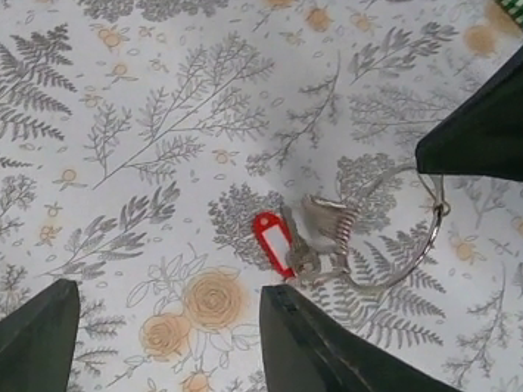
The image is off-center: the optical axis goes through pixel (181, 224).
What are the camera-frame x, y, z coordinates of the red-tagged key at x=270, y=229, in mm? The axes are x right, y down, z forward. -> [62, 4, 395]
